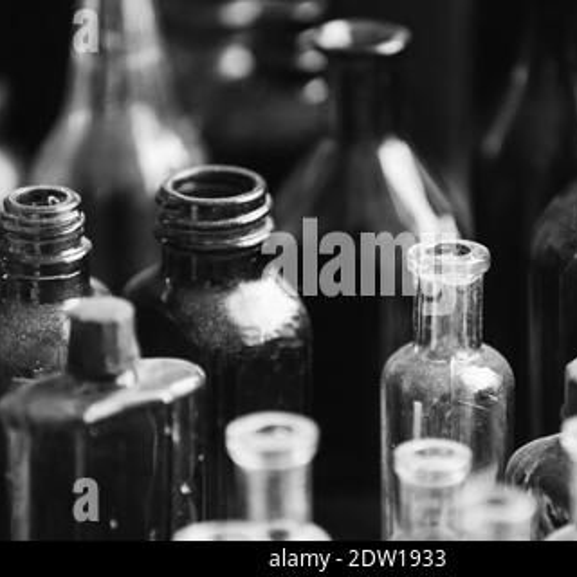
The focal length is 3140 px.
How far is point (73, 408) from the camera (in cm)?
72.9
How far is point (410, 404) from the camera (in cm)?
80.4
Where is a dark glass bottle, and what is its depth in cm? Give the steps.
Pixel: (354, 208)
Endpoints: (347, 536), (368, 20)
Size in pixels = sqrt((368 - 347)**2 + (536 - 20)**2) = 516 px
True size ~ 15.3 cm
Depth = focal length * true size / size in pixels = 3140 * 15.3 / 516 = 93.1 cm
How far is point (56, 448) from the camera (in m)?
0.731
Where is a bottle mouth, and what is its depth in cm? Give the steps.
Pixel: (215, 208)
Endpoints: (159, 210), (271, 206)
Size in pixels = sqrt((271 - 159)**2 + (210 - 206)**2) = 112 px
True size ~ 2.9 cm
Depth = focal length * true size / size in pixels = 3140 * 2.9 / 112 = 81.3 cm
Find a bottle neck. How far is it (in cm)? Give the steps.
Pixel: (448, 316)
Endpoints: (440, 354), (455, 283)
Size in pixels = sqrt((455 - 440)**2 + (354 - 283)**2) = 73 px
True size ~ 1.8 cm
Depth = focal length * true size / size in pixels = 3140 * 1.8 / 73 = 77.4 cm
